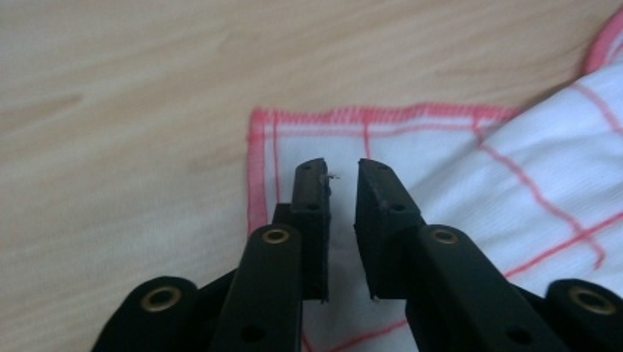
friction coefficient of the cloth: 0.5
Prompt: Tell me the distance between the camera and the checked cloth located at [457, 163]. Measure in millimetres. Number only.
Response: 130

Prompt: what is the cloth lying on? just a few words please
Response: a light wooden surface

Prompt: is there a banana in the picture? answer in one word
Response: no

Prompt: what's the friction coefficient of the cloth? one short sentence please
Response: the cloth's friction coefficient is 0.5.

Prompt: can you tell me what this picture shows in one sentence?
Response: a black two-fingered gripper is held over a white cloth with red lines and red edging, lying on a light wooden surface.

